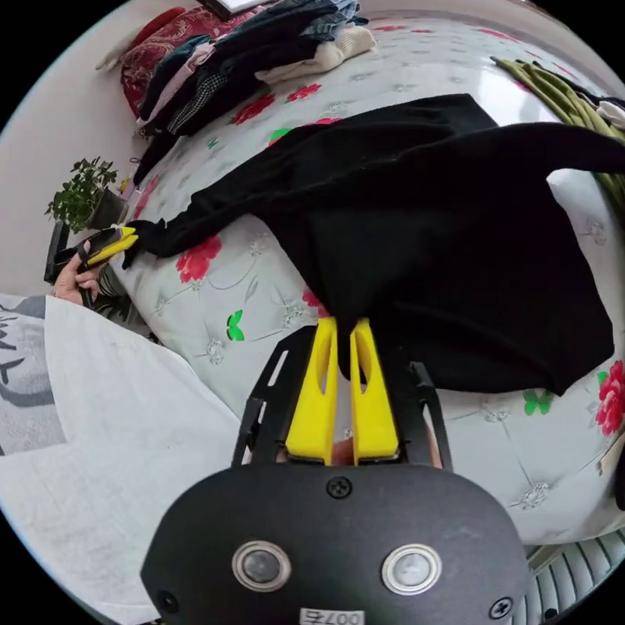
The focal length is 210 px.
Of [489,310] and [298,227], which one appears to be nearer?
[489,310]

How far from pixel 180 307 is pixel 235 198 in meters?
0.176

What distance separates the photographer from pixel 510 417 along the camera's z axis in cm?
10.3

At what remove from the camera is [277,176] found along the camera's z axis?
240mm

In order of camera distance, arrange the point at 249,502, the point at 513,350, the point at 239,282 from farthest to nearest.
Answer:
the point at 239,282
the point at 513,350
the point at 249,502

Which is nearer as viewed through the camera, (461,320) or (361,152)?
(461,320)

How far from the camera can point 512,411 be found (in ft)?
0.339

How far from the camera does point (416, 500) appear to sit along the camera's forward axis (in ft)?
0.113

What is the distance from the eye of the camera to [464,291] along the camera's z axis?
134 mm

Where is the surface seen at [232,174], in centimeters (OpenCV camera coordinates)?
(-13.0, -21.8, 28.4)

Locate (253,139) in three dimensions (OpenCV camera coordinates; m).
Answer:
(-0.115, -0.320, 0.311)

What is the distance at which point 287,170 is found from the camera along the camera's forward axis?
233 mm

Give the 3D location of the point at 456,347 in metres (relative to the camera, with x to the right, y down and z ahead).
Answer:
(0.106, 0.025, 0.131)

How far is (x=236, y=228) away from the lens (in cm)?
26.4

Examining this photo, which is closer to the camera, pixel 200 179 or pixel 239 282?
pixel 239 282

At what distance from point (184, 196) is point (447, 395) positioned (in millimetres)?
553

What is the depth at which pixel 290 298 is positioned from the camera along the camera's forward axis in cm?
20.2

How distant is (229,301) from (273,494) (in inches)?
8.84

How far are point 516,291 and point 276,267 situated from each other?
22.2 cm

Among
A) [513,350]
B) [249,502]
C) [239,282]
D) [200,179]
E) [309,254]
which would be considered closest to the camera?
[249,502]

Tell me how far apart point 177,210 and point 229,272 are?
286 mm

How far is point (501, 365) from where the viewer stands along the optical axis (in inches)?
4.42
